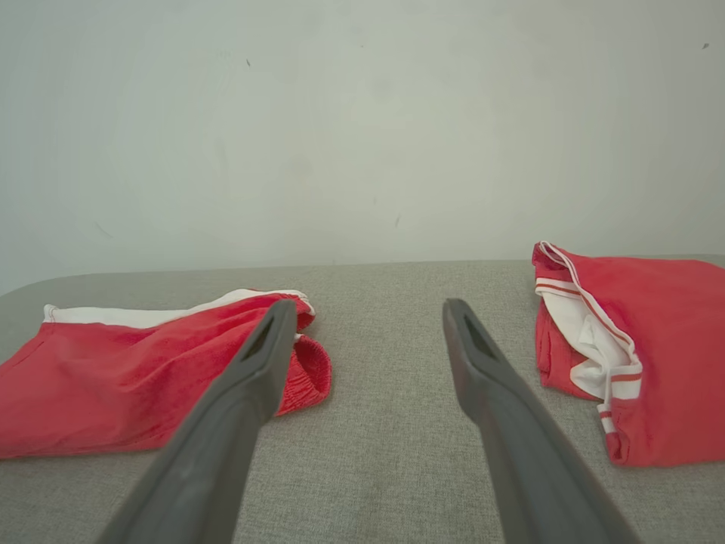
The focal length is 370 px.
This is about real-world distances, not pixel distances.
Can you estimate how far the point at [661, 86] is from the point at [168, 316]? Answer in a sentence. The straight-line distance between the point at [168, 316] and the point at [661, 86] is 60.2 cm.
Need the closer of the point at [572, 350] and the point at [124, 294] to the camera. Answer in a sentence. Comparing the point at [572, 350] with the point at [124, 294], the nearer to the camera is the point at [572, 350].
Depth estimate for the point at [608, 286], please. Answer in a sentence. Along the camera's viewing axis, the point at [608, 286] is 26.7 cm out.
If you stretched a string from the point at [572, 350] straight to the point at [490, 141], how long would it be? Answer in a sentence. The straight-line distance between the point at [572, 350] and the point at [490, 141] is 33.1 cm.
